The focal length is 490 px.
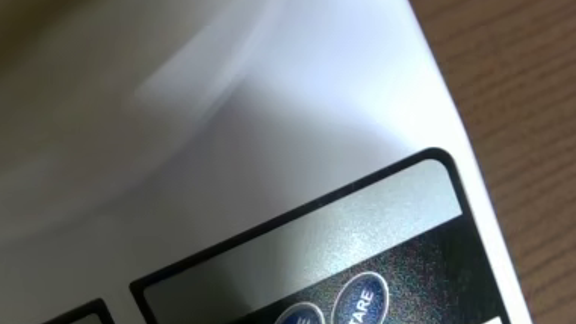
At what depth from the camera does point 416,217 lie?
3.94 inches

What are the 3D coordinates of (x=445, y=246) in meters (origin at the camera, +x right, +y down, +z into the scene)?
(0.031, 0.017, 0.101)

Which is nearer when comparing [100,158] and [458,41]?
[100,158]

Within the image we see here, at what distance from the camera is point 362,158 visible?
0.323 feet

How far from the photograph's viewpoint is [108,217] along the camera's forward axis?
0.088 metres

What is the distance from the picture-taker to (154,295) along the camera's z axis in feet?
0.290

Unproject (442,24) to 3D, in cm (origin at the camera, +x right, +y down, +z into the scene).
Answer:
(3.8, -3.4, 12.9)

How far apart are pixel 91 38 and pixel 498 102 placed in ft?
0.319

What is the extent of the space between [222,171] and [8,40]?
0.160ft

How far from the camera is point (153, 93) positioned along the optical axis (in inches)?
3.55

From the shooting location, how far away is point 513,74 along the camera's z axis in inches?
5.16

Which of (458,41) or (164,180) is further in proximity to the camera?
(458,41)

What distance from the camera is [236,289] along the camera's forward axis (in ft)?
0.302

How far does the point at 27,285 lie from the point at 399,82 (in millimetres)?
81

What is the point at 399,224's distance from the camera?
9.9 cm

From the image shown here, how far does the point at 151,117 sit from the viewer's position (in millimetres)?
90

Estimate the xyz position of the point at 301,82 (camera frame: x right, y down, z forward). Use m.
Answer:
(0.002, -0.015, 0.097)

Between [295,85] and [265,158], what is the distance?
0.050 feet

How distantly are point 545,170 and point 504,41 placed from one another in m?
0.034

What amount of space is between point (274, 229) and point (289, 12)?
4.2 cm

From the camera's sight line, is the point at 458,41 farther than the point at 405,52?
Yes
